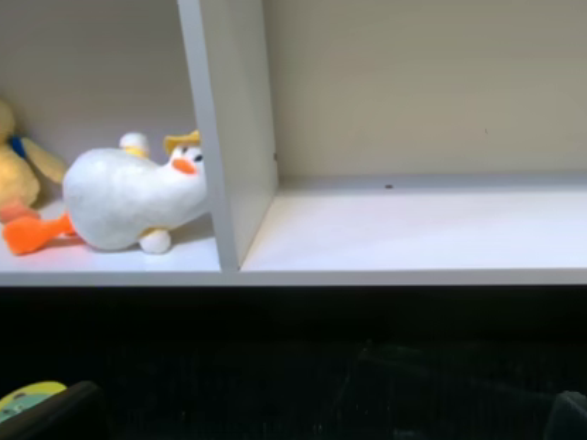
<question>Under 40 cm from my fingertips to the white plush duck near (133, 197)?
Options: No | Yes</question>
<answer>Yes</answer>
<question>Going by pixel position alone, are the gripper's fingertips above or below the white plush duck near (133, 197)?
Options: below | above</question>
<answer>below</answer>
